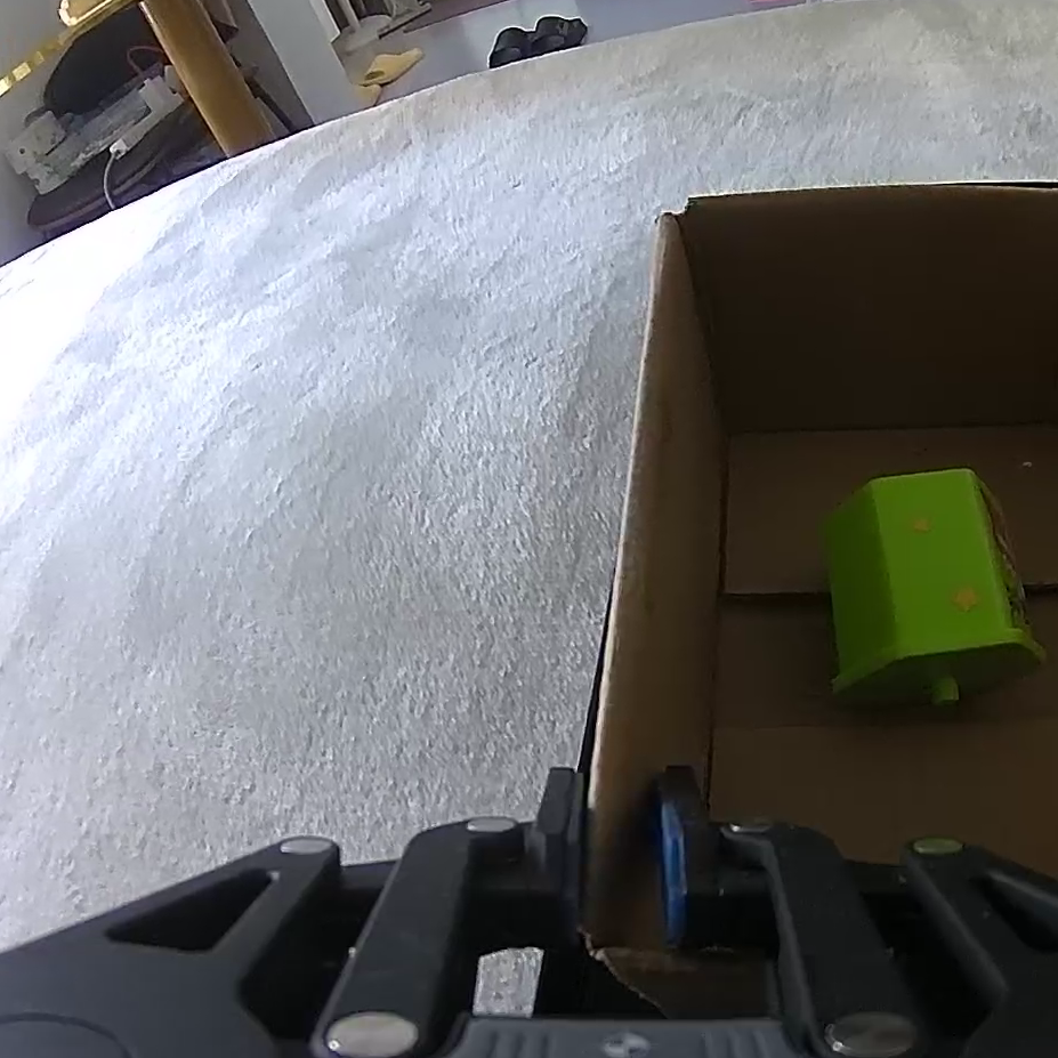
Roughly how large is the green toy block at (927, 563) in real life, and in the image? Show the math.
True span ≈ 5.3 cm
Opposite edges: (919, 474), (942, 704)
Span in the image = sqrt((942 - 919)^2 + (704 - 474)^2) = 231 px
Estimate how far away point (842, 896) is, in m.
0.082
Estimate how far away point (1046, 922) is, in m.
0.074
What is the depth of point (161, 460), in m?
0.401
